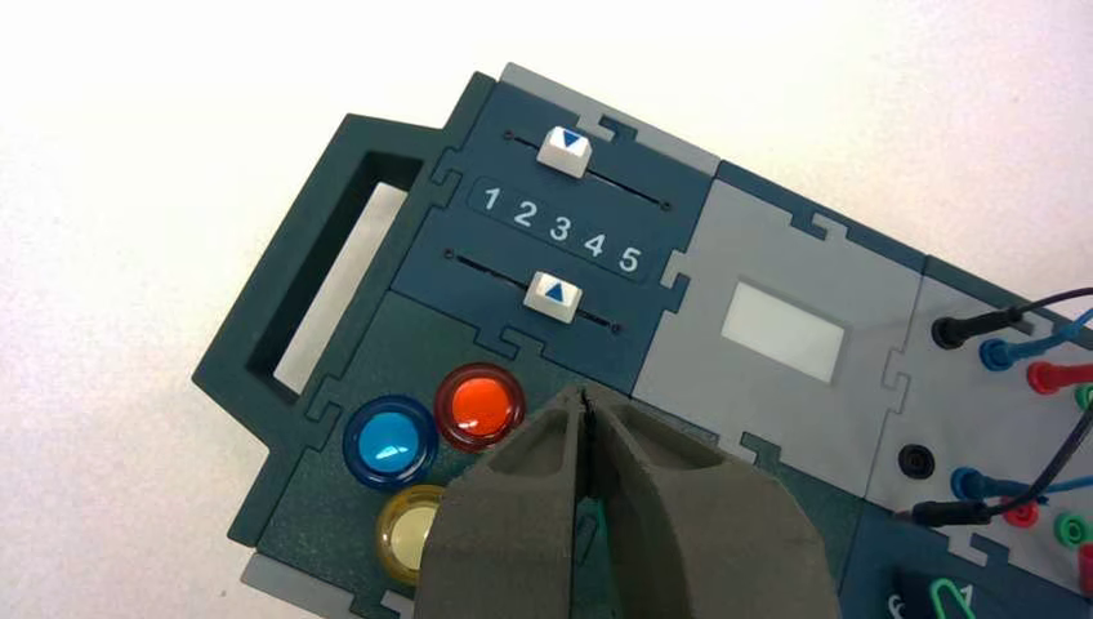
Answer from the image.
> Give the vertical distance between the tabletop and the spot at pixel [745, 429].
Around 0.085 metres.
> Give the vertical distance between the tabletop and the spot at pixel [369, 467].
Around 0.093 metres.
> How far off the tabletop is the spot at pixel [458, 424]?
Around 0.093 metres.
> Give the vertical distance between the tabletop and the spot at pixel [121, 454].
Around 0.000 metres.
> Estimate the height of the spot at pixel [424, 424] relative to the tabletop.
Around 0.089 metres.
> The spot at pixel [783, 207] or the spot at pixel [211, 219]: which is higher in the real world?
The spot at pixel [783, 207].
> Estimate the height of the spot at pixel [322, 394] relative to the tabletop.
Around 0.087 metres.
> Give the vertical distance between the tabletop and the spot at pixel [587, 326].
Around 0.086 metres.
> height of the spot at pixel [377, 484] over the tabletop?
Around 0.089 metres.
